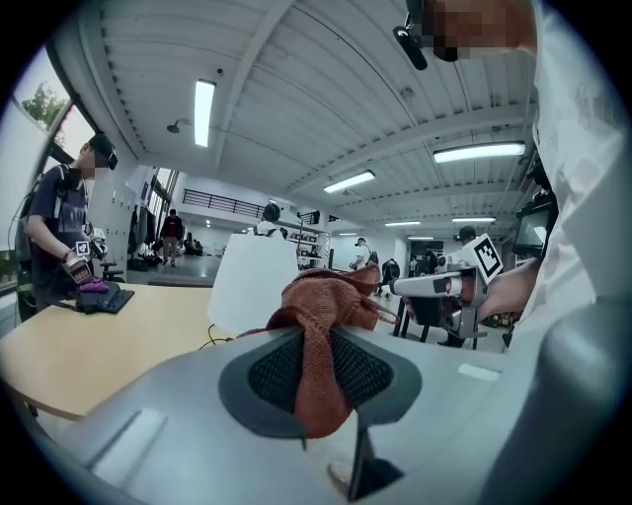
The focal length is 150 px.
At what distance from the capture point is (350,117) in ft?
5.022

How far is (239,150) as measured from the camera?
91.97 inches

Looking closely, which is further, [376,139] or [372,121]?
[376,139]

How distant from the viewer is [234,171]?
312.2 centimetres

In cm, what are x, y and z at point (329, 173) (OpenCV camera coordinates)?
(26.4, -158.7, 273.4)

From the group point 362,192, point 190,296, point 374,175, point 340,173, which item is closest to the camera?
point 190,296

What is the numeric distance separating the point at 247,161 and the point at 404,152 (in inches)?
119.20

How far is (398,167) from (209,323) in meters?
3.361

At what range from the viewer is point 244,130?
183.6 cm

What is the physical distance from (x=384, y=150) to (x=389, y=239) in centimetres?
385.0

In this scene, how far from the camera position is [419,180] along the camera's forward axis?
2598 mm

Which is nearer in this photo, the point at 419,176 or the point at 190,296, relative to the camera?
the point at 190,296

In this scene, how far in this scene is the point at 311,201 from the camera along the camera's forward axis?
4.443m

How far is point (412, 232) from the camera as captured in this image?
4.738 metres

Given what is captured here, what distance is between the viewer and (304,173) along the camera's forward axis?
3.143 metres

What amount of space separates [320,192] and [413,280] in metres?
4.259

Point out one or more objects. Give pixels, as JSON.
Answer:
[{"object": "lamp shade", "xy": [253, 286]}, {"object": "cloth", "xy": [321, 335]}]

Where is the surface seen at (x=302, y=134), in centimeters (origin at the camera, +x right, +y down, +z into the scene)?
(-20.7, -184.7, 195.5)
